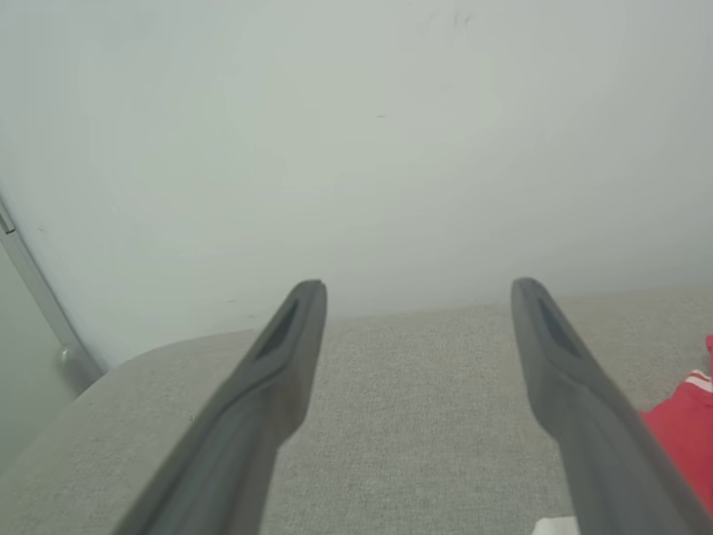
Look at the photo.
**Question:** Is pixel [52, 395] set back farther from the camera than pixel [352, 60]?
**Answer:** Yes.

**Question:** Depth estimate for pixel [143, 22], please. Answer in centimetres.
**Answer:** 56.6 centimetres.

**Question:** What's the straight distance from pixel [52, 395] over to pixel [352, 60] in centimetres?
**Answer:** 65.6 centimetres.

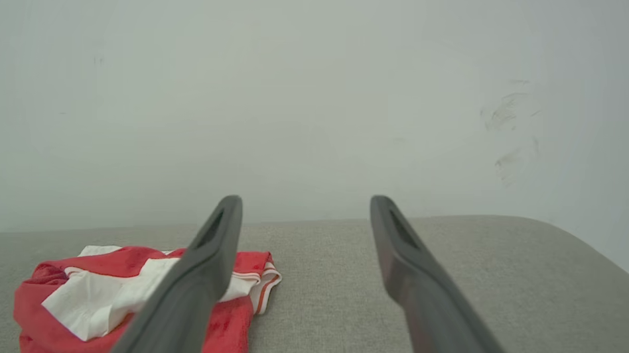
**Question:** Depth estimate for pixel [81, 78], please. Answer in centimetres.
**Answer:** 58.6 centimetres.

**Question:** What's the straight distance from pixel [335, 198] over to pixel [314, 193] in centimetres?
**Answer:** 4.5 centimetres.

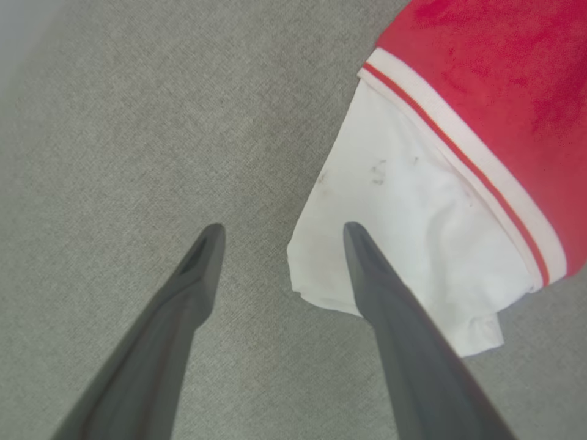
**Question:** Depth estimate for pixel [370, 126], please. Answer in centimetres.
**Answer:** 16.5 centimetres.

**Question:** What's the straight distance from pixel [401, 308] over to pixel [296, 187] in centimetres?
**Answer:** 11.3 centimetres.

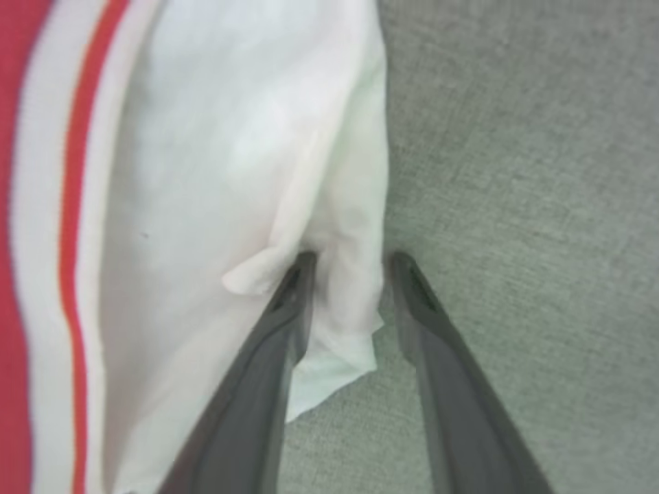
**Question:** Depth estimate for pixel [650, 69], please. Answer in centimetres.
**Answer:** 6.4 centimetres.

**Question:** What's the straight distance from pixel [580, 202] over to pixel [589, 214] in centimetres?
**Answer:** 0.4 centimetres.

